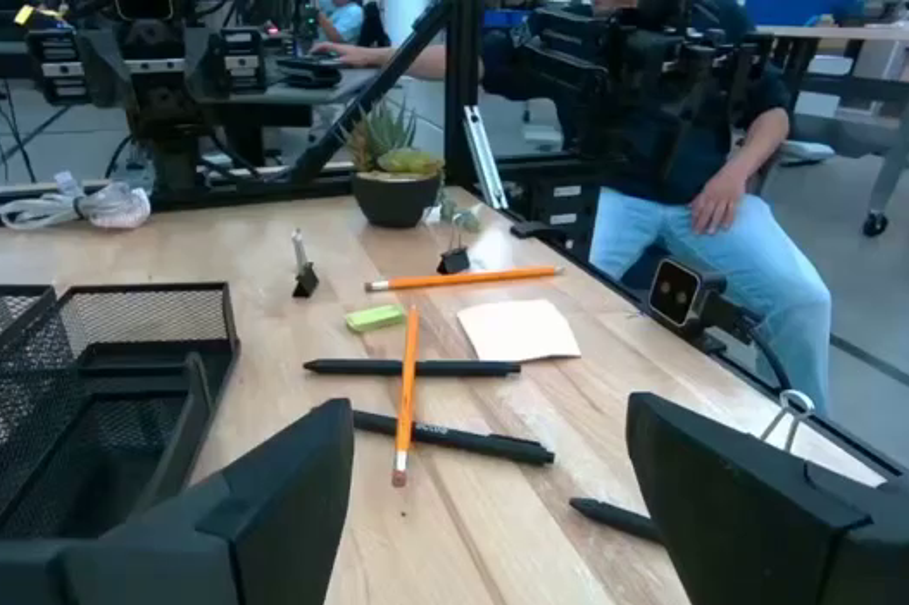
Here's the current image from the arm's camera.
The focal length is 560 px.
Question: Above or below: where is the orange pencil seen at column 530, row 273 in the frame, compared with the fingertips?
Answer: above

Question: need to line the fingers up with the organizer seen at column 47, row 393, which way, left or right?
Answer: left

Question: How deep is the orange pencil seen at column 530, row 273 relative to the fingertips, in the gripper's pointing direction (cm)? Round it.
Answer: 41

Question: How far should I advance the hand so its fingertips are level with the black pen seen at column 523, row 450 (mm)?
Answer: 164

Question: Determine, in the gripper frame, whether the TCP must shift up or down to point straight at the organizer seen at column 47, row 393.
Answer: down

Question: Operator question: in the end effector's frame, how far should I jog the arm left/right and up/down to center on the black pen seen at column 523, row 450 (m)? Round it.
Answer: right: 0.04, down: 0.12

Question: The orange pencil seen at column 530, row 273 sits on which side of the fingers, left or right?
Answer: right

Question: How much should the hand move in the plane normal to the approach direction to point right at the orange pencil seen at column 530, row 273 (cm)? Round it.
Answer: right: 8, down: 9

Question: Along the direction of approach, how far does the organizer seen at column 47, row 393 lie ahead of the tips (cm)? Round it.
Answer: 15

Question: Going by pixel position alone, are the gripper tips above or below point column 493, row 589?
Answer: above

